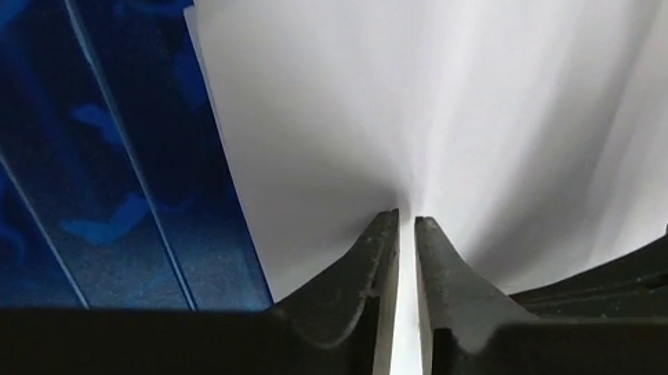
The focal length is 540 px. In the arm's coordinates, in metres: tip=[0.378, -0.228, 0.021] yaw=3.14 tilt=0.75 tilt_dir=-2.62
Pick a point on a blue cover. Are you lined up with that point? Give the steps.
Blue cover: pixel (104, 201)
Where the gripper would land if lowered vertically: (405, 227)
Offset right in the picture: about -0.067 m
Offset up in the picture: about 0.032 m
Picture right, in the arm's axes = (cos(yaw), sin(yaw)) = (cos(3.14), sin(3.14)) = (-1.000, 0.002)
Picture up, in the arm's axes = (-sin(yaw), cos(yaw)) = (-0.002, -1.000)
Move = offset right * picture right + offset up * picture up = -0.067 * (-1.000, 0.002) + 0.032 * (-0.002, -1.000) = (0.067, -0.032) m
Target = tip + move = (0.378, -0.228) + (0.067, -0.032) = (0.445, -0.260) m
Length of the move = sqrt(0.067^2 + (-0.032)^2) = 0.074 m
Lined up (within 0.02 m)? 0.074 >= 0.02, so no
